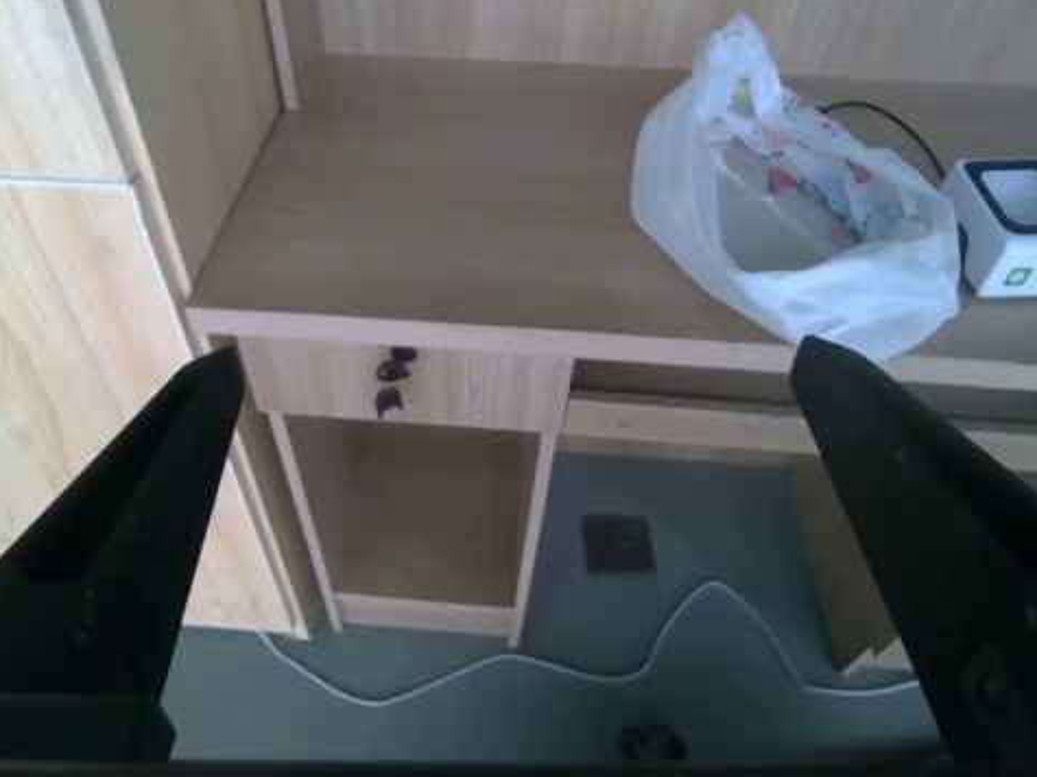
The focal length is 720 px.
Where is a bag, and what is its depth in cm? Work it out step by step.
Pixel: (793, 217)
Opposite edges: (665, 98), (927, 336)
Size in the image = sqrt((927 - 665)**2 + (336 - 98)**2) = 354 px
Actual size ~ 25.9 cm
Distance from the camera = focal length * actual size / size in the image = 720 * 25.9 / 354 = 52.7 cm
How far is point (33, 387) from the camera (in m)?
0.579
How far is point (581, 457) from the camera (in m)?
1.108
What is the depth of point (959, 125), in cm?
68.1
